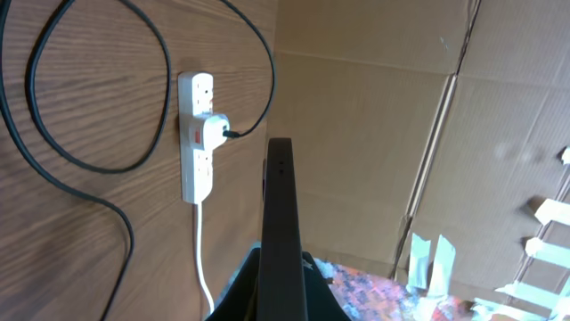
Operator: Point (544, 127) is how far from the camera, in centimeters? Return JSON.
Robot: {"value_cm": 65.0}
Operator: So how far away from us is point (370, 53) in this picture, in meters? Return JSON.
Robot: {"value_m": 0.704}
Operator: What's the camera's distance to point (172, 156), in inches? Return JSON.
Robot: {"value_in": 16.6}
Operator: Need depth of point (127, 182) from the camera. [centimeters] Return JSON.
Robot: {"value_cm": 34.8}
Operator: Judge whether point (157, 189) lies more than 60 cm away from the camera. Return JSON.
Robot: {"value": false}
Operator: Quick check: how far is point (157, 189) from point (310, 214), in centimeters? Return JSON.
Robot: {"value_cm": 55.5}
